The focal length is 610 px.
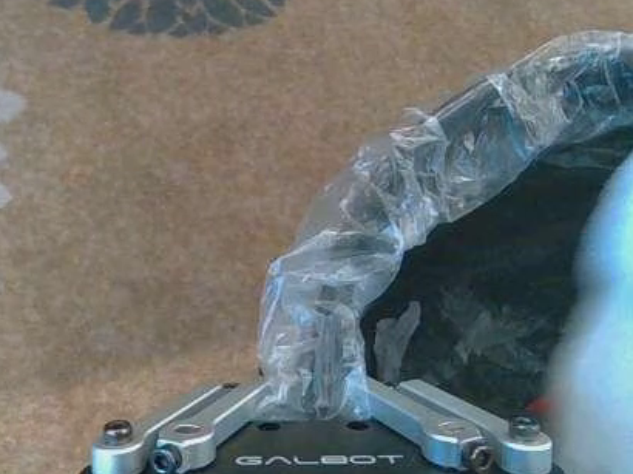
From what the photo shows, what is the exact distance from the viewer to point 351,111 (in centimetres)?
62.1

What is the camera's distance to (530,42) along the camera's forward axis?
0.73 metres

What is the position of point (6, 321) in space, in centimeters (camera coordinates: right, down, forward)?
(-23.5, 6.5, 44.5)

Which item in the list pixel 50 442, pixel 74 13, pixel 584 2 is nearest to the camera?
pixel 50 442

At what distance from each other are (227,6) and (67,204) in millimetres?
291

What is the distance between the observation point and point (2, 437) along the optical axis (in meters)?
0.41

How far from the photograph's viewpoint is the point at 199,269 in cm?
50.2

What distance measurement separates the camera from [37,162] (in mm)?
511

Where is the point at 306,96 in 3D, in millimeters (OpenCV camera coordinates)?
(-11, -143, 617)

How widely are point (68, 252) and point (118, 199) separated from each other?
0.206 ft

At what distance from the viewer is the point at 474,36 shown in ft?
2.36

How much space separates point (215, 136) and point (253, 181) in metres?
0.06

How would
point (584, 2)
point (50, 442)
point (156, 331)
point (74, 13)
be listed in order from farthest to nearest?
point (584, 2) → point (74, 13) → point (156, 331) → point (50, 442)

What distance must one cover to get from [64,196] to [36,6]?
0.23m

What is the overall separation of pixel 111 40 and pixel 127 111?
0.298 feet

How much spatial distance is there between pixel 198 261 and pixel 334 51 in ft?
0.95

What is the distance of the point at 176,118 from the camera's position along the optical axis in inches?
22.34

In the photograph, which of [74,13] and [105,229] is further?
[74,13]

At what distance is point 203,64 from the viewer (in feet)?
1.99

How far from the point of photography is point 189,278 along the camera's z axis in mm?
496

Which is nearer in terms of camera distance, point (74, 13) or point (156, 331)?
point (156, 331)

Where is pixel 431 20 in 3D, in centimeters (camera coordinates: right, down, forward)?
(13.3, -25.1, 71.5)

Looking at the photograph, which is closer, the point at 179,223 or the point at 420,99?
the point at 179,223
